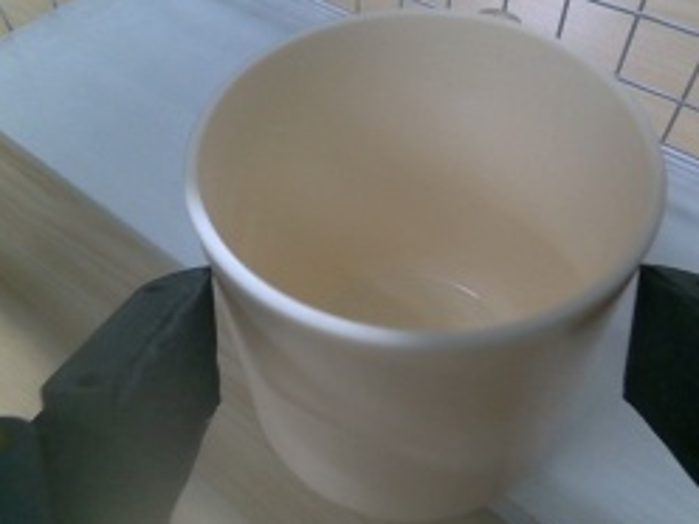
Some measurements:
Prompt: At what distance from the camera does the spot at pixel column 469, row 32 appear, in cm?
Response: 12.0

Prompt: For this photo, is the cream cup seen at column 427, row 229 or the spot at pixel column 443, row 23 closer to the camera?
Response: spot at pixel column 443, row 23

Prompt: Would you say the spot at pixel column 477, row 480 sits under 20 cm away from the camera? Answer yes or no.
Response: Yes

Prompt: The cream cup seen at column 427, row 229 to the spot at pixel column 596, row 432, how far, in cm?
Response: 7.4

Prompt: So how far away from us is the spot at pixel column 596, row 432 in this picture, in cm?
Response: 16.8

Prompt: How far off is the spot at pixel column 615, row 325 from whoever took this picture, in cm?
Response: 18.7

